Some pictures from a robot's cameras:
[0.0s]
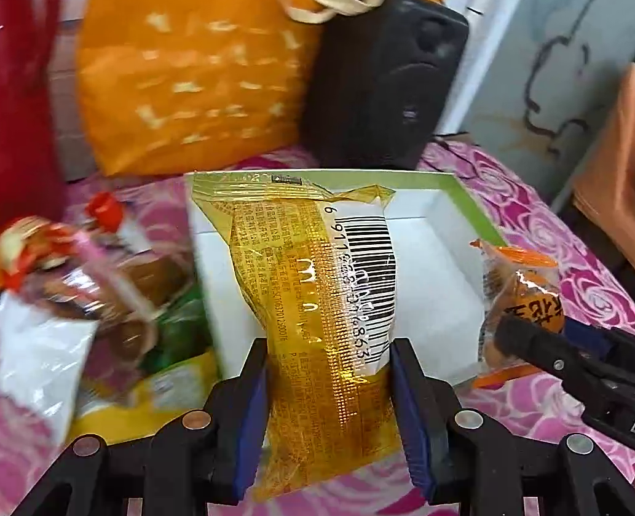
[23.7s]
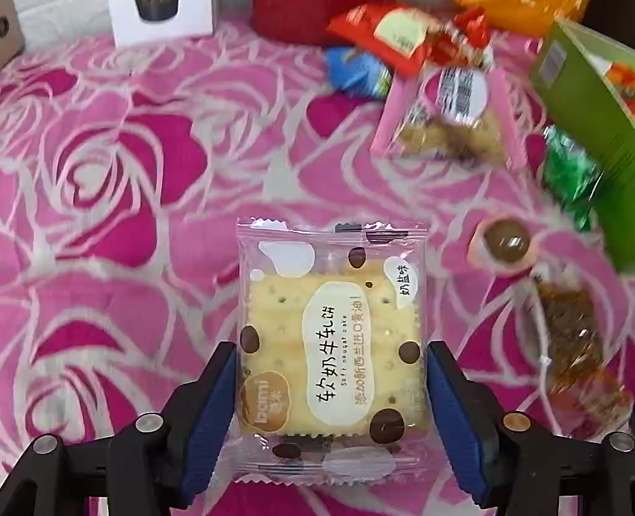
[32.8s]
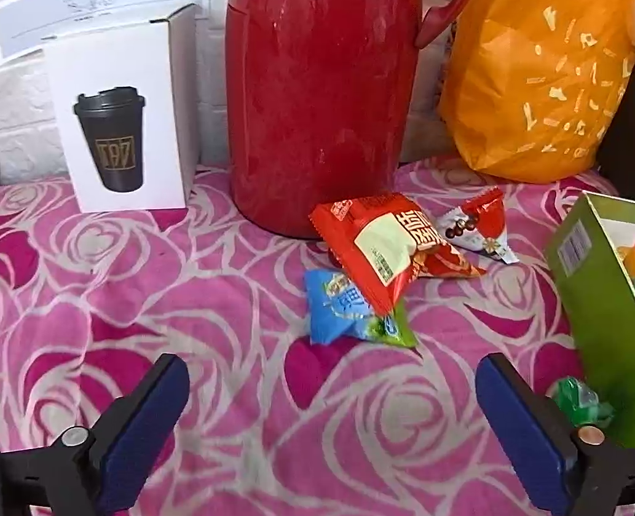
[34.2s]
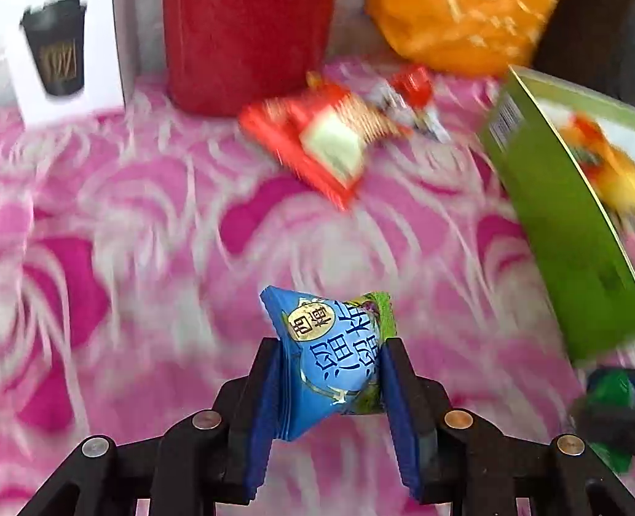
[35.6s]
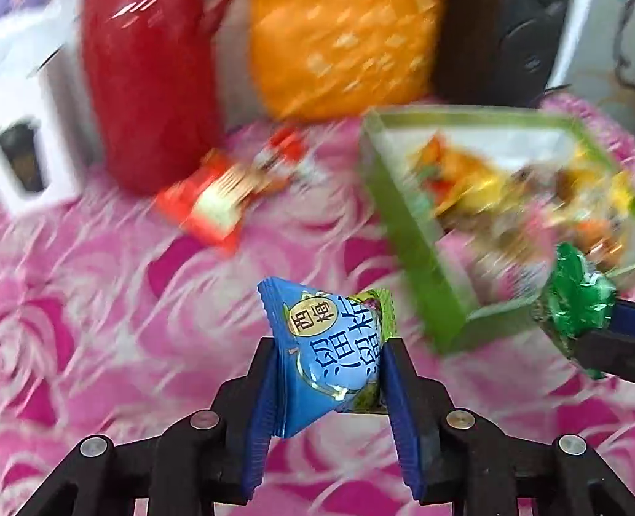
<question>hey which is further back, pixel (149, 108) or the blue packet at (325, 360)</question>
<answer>pixel (149, 108)</answer>
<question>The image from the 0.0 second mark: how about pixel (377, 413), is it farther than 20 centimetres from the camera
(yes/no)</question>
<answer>no</answer>
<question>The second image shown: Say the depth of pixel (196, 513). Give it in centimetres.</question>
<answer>11 centimetres</answer>
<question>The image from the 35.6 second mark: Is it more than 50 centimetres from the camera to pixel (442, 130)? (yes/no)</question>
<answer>no</answer>
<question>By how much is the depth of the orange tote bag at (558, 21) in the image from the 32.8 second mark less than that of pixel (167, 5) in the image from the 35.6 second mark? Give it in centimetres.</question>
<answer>4 centimetres</answer>
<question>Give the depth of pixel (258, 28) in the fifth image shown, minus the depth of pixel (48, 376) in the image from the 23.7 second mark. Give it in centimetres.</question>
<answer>15 centimetres</answer>
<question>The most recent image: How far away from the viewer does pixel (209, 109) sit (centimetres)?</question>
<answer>33 centimetres</answer>
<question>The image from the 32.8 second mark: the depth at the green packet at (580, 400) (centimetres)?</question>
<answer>16 centimetres</answer>
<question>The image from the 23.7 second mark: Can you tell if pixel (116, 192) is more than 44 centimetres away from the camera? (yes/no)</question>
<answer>no</answer>
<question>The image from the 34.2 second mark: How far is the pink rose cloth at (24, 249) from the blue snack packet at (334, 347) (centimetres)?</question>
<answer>19 centimetres</answer>
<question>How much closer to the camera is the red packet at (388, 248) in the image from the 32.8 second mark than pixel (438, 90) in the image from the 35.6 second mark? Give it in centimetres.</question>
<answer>26 centimetres</answer>
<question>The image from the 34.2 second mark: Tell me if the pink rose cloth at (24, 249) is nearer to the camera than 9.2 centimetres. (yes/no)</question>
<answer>no</answer>
